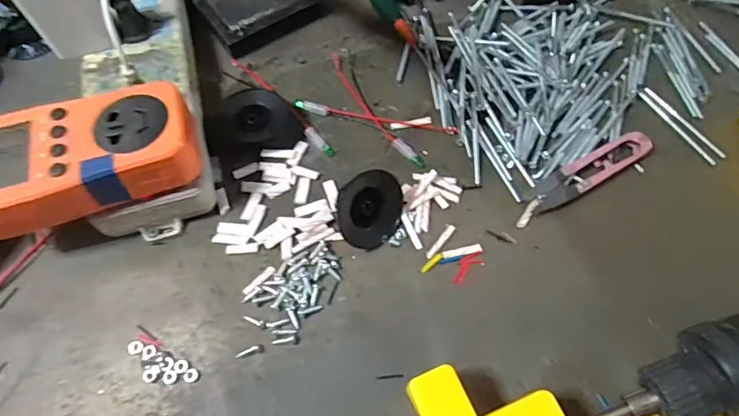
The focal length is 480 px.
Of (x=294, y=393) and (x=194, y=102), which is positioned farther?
(x=194, y=102)

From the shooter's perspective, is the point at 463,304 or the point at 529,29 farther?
the point at 529,29

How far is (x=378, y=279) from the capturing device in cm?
29.2

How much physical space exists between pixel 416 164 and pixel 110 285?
21.1 cm

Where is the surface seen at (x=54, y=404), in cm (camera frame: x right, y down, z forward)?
(-17.3, 10.8, 26.2)

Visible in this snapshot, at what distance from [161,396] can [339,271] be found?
0.120m

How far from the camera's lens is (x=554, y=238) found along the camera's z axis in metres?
0.302

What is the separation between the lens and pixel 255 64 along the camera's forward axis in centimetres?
38.2

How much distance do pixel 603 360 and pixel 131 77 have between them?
0.323 m

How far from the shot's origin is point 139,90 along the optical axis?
0.282 m

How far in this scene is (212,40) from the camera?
0.400m

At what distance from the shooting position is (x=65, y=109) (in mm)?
276

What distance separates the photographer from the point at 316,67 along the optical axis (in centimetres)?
38.0

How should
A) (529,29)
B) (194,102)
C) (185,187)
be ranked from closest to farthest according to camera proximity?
1. (185,187)
2. (194,102)
3. (529,29)

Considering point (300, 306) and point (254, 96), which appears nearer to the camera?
point (300, 306)

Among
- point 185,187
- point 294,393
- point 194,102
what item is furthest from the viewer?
point 194,102

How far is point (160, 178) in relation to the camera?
0.893ft

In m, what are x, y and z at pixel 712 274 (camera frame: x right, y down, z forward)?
(0.204, 0.039, 0.284)

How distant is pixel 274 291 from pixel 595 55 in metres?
0.300

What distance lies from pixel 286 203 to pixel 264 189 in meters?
0.019

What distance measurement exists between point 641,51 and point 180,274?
378 mm

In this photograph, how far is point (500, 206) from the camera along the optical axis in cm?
31.5

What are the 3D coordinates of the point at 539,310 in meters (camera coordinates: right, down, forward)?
(0.100, 0.060, 0.280)
